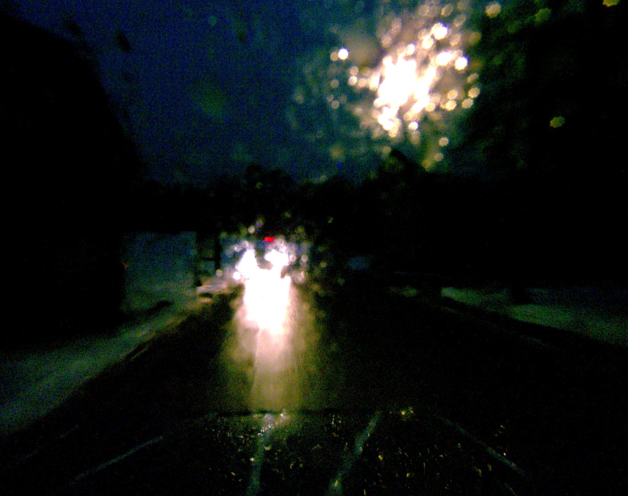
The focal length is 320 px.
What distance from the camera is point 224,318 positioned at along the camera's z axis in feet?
24.5

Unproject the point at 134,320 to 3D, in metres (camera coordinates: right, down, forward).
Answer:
(-4.49, 1.83, 7.51)

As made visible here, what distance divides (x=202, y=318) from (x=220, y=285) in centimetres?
603

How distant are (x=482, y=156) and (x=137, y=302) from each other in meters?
10.2

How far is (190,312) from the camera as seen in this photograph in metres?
7.87

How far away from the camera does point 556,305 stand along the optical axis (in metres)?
9.96

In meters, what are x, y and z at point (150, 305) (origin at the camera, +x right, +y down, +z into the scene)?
(-4.91, 1.75, 9.10)

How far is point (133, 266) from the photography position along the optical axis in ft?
53.7

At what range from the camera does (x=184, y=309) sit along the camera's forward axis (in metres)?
8.28

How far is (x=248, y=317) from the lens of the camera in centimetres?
767

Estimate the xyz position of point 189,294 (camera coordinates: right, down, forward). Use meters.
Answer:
(-4.29, 1.60, 10.55)

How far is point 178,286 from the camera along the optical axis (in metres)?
12.5

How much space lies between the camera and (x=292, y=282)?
1392cm

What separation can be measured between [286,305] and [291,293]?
2101 mm

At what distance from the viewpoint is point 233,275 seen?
17.3m

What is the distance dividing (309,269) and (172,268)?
28.2 ft

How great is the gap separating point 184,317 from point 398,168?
77.5 feet

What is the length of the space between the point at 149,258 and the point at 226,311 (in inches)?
571
